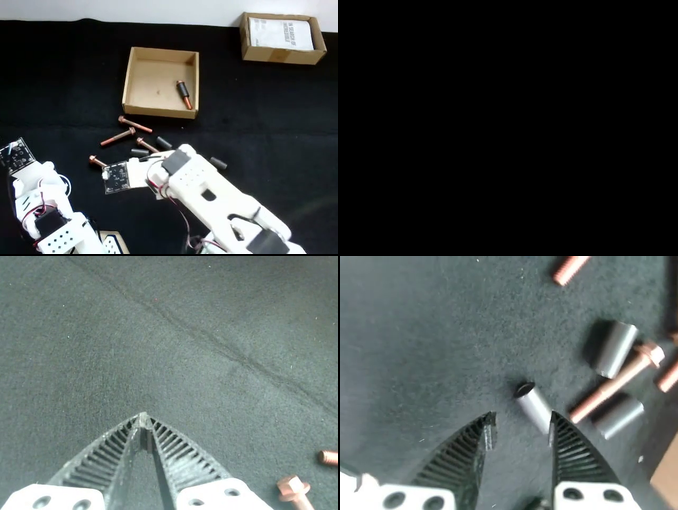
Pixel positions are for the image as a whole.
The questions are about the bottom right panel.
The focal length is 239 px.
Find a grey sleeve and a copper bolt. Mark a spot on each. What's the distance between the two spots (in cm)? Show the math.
Grey sleeve: pixel (532, 407), depth ≈ 16.6 cm
Copper bolt: pixel (614, 380), depth ≈ 17.3 cm
Offset in the image plane ≈ 6.2 cm
Depth offset = 17.3 − 16.6 = 0.7 cm
Total distance = √(offset in the image plane² + depth offset²) = √(6.2² + 0.7²) = 6.2 cm
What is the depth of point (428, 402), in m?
0.168
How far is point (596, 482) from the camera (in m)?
0.083
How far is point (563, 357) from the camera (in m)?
0.173
